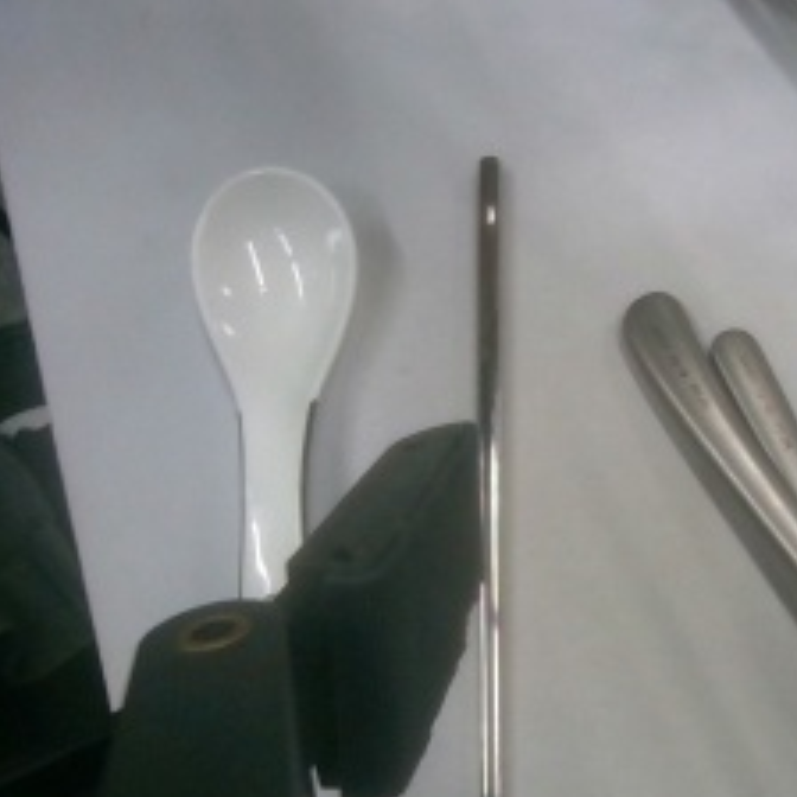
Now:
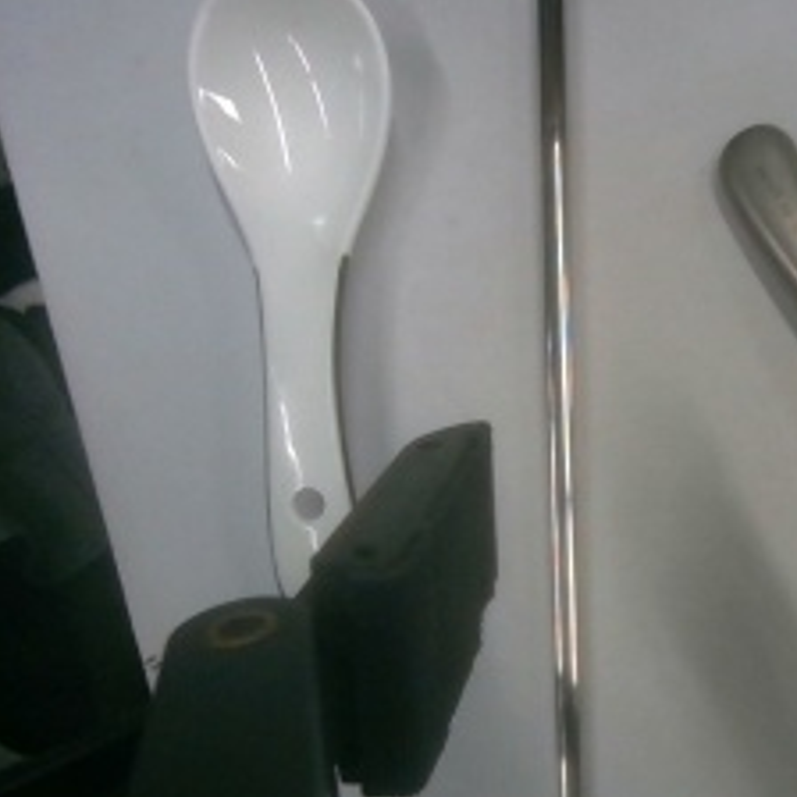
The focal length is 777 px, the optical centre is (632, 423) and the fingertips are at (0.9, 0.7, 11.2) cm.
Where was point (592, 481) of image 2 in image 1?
[515, 591]
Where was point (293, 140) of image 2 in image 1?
[275, 309]
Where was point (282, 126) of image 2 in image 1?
[267, 299]
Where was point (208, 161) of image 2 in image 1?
[203, 327]
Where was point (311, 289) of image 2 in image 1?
[285, 428]
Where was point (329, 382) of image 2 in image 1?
[296, 506]
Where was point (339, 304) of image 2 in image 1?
[307, 440]
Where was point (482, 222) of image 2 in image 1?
[429, 368]
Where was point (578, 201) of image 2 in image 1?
[508, 350]
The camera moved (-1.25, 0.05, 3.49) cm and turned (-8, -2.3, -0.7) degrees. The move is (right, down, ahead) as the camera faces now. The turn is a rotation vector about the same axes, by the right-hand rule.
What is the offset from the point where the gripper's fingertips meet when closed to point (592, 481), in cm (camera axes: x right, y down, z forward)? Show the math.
In image 1: (515, 591)
Lens distortion: small
With the camera's turn undone = (515, 591) rotated by (8, 2.3, 0.7) degrees = (547, 478)
Parallax in x = 547 - 592 = -45 px
Pixels from centre = 547 - 632 = -85 px
Depth = (focal length * move right - pixels from centre * move ahead) / parallax = (777 * (-1.25) - (-85) * 3.49) / (-45) = (-971.25 - (-296.65)) / (-45) = -674.6 / (-45) = 15.0 cm
Right of the camera = (x - centre x) * depth / focal length = (592 - 632) * 15.0 / 777 = -0.8 cm
Down from the camera = (y - centre y) * depth / focal length = (481 - 423) * 15.0 / 777 = 1.1 cm
Offset = (right, down, depth) - fingertips = (-0.8, 1.1, 15.0) - (0.9, 0.7, 11.2) = (-1.7, 0.4, 3.8) cm
Is that point where the fingertips would close? no
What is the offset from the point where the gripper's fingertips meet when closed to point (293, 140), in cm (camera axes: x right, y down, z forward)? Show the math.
In image 1: (275, 309)
Lens distortion: small
With the camera's turn undone = (275, 309) rotated by (8, 2.3, 0.7) degrees = (304, 194)
Parallax in y = 194 - 140 = 54 px
Pixels from centre = 194 - 423 = -229 px
Depth = (focal length * move down - pixels from centre * move ahead) / parallax = (777 * 0.05 - (-229) * 3.49) / 54 = (38.85 - (-799.21)) / 54 = 838.06 / 54 = 15.5 cm
Right of the camera = (x - centre x) * depth / focal length = (293 - 632) * 15.5 / 777 = -6.8 cm
Down from the camera = (y - centre y) * depth / focal length = (140 - 423) * 15.5 / 777 = -5.6 cm
Offset = (right, down, depth) - fingertips = (-6.8, -5.6, 15.5) - (0.9, 0.7, 11.2) = (-7.7, -6.3, 4.3) cm
Is that point where the fingertips would close? no
